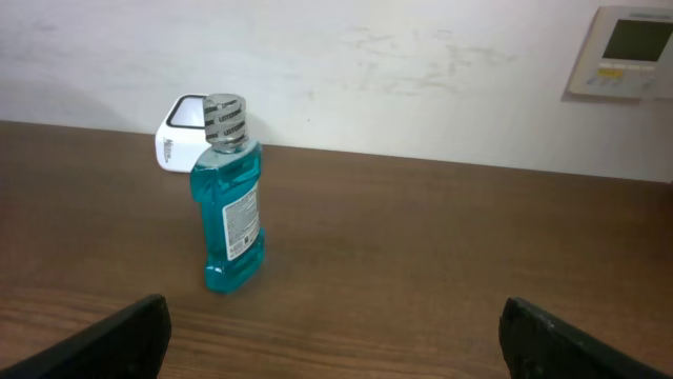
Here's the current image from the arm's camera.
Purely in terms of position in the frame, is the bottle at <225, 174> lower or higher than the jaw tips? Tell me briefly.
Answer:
In the frame, the bottle at <225, 174> appears higher than the jaw tips.
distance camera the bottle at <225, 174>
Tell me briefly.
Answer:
10.3 inches from the camera.
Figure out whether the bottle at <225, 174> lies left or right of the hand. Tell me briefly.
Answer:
Confirmed: left.
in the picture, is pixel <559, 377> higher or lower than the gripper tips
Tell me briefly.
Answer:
Pixel <559, 377> is lower in the picture.
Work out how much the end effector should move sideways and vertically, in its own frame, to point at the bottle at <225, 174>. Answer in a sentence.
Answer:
Move 3.3 inches left and 1.1 inches down.
